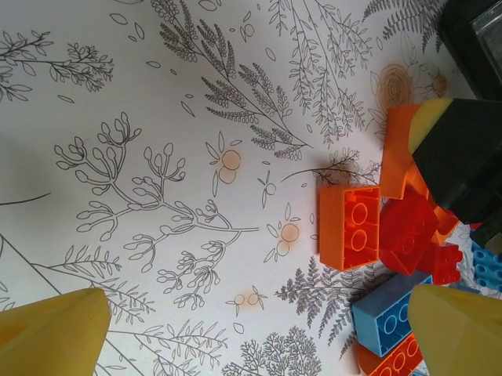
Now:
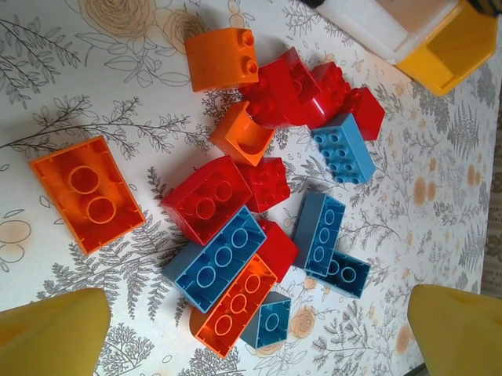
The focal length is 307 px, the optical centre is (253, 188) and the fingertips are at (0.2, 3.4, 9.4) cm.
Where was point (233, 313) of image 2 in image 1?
[393, 369]
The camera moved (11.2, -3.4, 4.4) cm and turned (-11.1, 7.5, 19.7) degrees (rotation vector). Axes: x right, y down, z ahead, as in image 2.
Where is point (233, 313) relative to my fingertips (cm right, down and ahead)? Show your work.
In image 1: (393, 369)
Lens distortion: small
With the camera's turn undone = (393, 369) rotated by (11.1, -7.5, -19.7) degrees = (376, 247)
Disparity in x = 376 - 233 = 143 px
Pixels from centre = 376 - 253 = 123 px
Depth = (focal length * move right - pixels from centre * move ahead) / disparity = (307 * 11.2 - 123 * 4.4) / 143 = (3438.4 - 541.2) / 143 = 2897.2 / 143 = 20.3 cm
Right of the camera ≈ -1.4 cm
Down from the camera ≈ 8.4 cm
From the fingertips = (right, down, depth) - fingertips = (-1.4, 8.4, 20.3) - (0.2, 3.4, 9.4) = (-1.6, 5.0, 10.9) cm
Between the fingers? no
